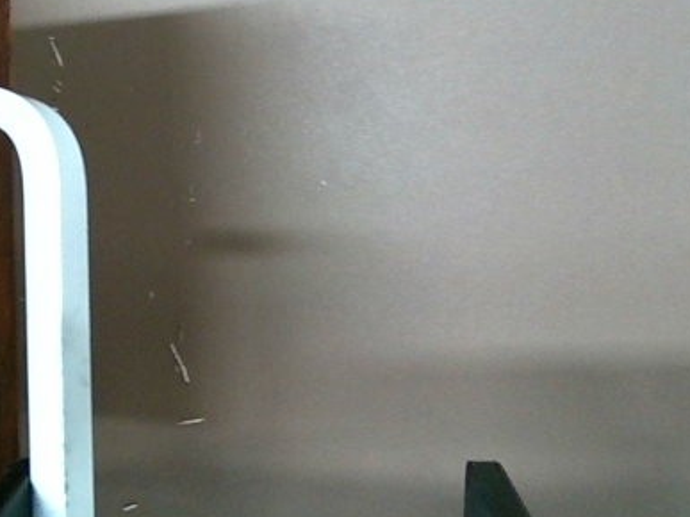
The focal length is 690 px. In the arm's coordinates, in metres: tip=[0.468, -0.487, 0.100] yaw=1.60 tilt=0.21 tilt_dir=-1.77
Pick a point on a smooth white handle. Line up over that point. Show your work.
Smooth white handle: pixel (45, 145)
Spot straight below the gripper: (339, 361)
Offset right in the picture ~ -0.033 m
Offset up in the picture ~ 0.078 m
Picture right, in the arm's axes = (cos(yaw), sin(yaw)) = (cos(1.60), sin(1.60)) = (-0.029, 1.000)
Picture up, in the arm's axes = (-sin(yaw), cos(yaw)) = (-1.000, -0.029)
Move = offset right * picture right + offset up * picture up = -0.033 * (-0.029, 1.000) + 0.078 * (-1.000, -0.029) = (-0.077, -0.035) m
New position = tip + move = (0.468, -0.487) + (-0.077, -0.035) = (0.391, -0.522) m
Distance to move = sqrt((-0.077)**2 + (-0.035)**2) = 0.085 m
Lined up before moving (within 0.02 m)? 0.085 >= 0.02, so no
